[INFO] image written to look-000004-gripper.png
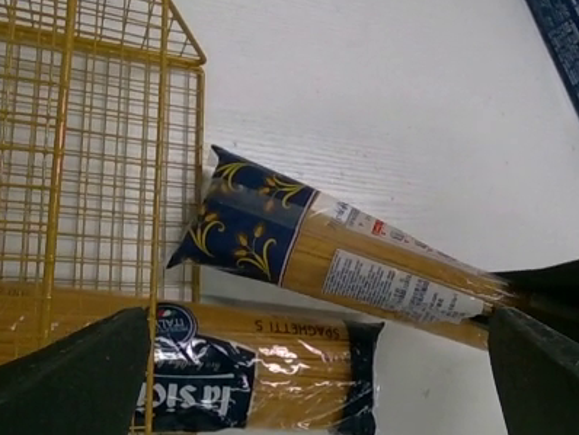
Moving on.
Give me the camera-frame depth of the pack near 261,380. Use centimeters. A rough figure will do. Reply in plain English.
33 cm or so.
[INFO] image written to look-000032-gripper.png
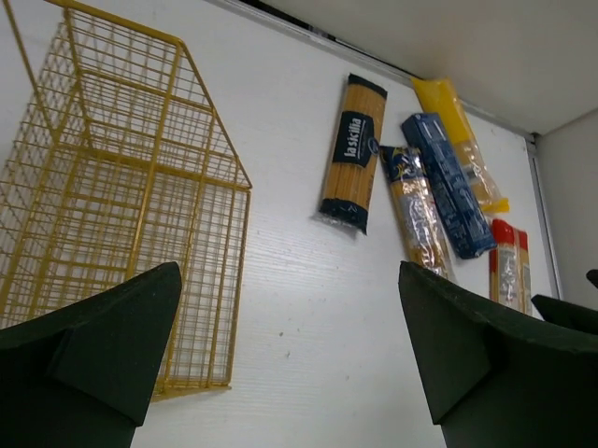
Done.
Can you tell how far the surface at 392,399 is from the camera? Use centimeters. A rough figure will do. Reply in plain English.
Roughly 51 cm.
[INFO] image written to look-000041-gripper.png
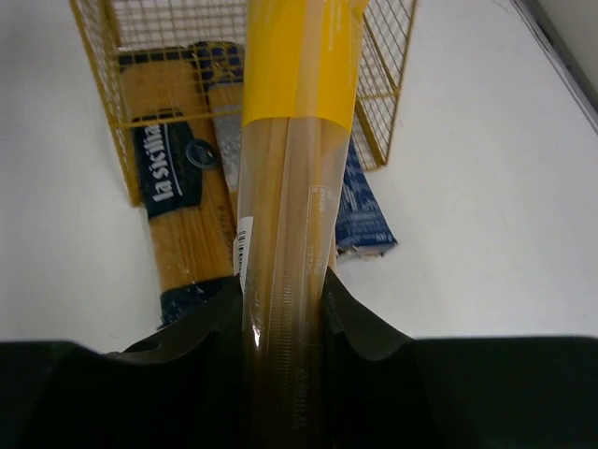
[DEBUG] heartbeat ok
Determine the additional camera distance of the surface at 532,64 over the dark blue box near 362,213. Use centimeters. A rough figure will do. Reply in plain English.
Roughly 20 cm farther from the camera.
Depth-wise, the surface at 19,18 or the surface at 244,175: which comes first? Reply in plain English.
The surface at 244,175.
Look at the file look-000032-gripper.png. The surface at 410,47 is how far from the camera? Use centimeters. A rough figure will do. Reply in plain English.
Maybe 68 cm.
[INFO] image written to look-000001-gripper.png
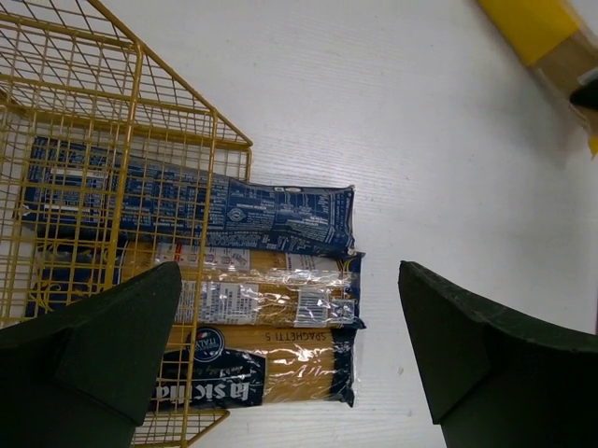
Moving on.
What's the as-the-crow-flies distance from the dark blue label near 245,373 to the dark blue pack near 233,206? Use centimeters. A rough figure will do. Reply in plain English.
About 14 cm, straight-line.
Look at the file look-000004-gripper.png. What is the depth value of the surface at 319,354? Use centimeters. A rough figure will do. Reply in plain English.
Depth: 35 cm.
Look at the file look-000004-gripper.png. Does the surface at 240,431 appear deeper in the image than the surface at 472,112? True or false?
false
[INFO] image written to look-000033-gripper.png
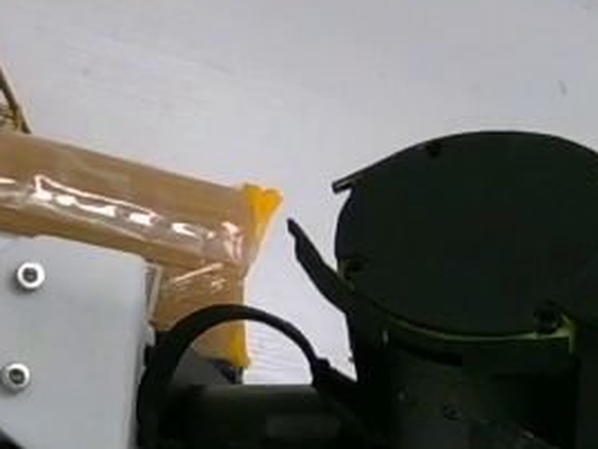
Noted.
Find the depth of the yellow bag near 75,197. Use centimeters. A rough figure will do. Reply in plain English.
About 34 cm.
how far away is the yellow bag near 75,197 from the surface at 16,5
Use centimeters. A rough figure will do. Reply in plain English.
Roughly 19 cm.
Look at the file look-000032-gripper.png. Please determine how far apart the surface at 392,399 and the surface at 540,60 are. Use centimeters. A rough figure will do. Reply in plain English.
Roughly 66 cm in a straight line.
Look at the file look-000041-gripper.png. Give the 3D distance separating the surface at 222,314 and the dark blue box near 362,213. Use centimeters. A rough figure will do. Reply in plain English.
Roughly 23 cm in a straight line.
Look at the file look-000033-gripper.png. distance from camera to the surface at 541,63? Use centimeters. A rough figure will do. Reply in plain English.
Roughly 72 cm from the viewpoint.
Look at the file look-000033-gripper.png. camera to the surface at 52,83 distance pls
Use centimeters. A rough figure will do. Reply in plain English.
48 cm from the camera.
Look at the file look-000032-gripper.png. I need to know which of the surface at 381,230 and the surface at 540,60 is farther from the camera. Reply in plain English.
Farther: the surface at 540,60
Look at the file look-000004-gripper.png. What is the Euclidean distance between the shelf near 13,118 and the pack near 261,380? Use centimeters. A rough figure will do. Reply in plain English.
About 21 cm.
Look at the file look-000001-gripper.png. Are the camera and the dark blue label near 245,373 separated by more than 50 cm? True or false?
false
